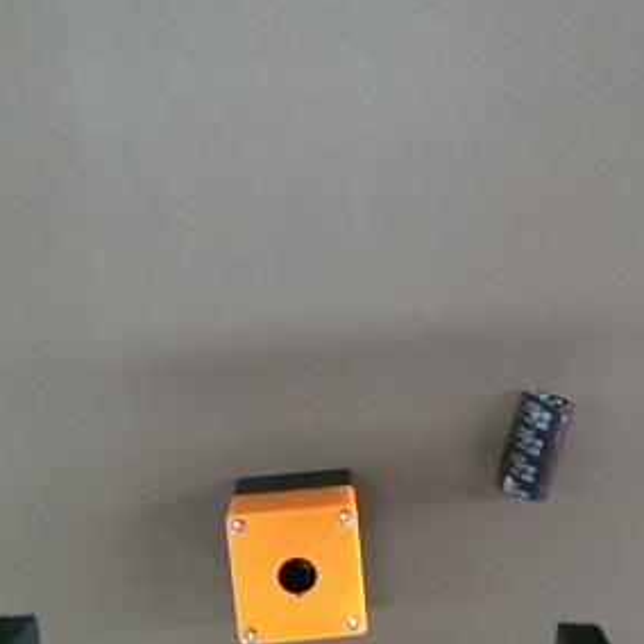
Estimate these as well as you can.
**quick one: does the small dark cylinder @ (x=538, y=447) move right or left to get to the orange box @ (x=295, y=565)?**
left

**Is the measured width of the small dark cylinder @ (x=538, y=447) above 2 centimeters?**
yes

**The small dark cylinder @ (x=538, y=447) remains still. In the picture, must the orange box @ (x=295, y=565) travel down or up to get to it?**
up

